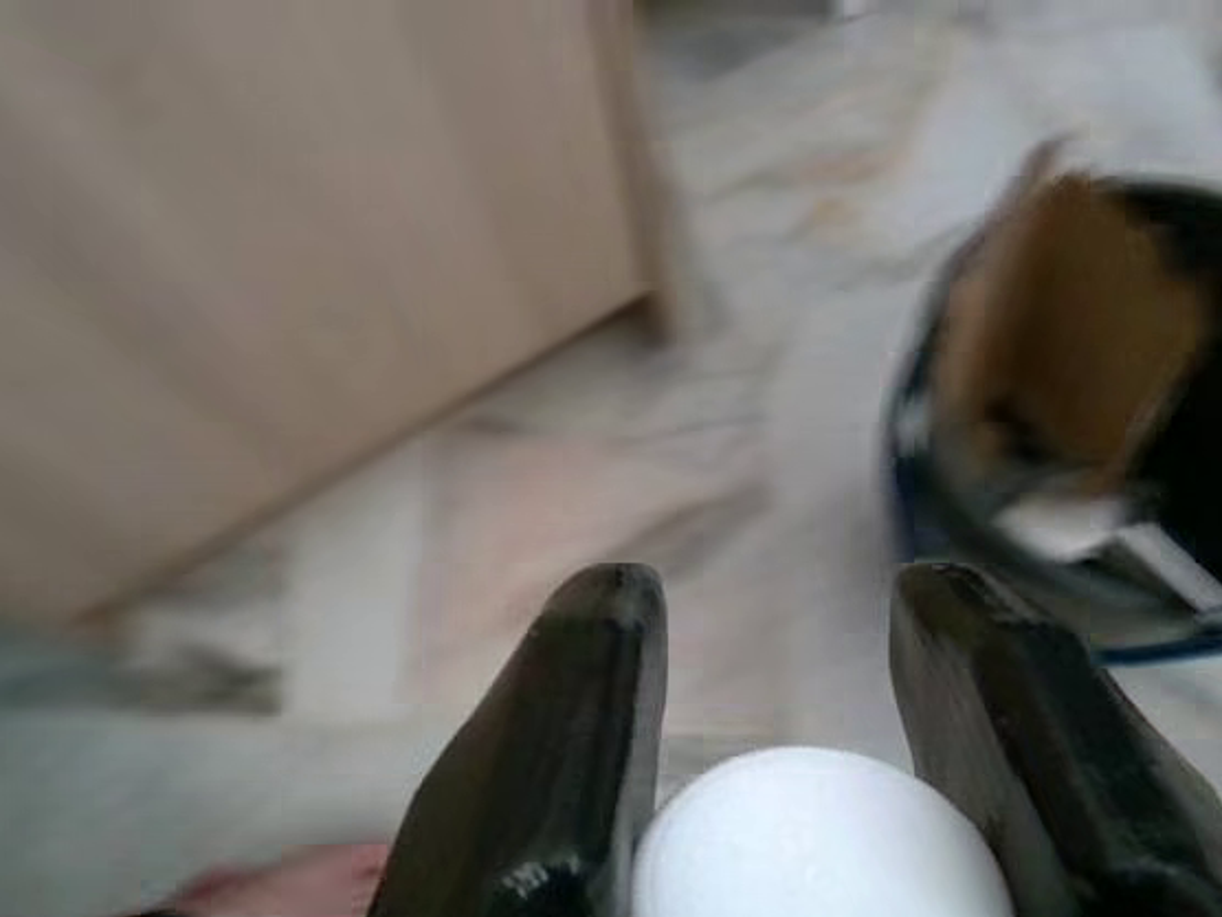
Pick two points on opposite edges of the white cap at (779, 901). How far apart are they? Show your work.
Physical span ≈ 2.7 cm
Endpoints: (636, 901), (1009, 901)
Span in pixels = 1009 - 636 = 373 px
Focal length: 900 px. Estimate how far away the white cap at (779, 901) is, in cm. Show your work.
Distance from the camera = focal length × physical span / span in pixels = 900 × 2.7 / 373 = 6.5 cm
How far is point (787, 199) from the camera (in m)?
0.919
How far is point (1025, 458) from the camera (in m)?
0.744
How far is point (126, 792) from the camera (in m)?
0.805
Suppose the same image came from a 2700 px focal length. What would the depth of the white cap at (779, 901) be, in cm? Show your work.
Distance from the camera = focal length × physical span / span in pixels = 2700 × 2.7 / 373 = 19.5 cm
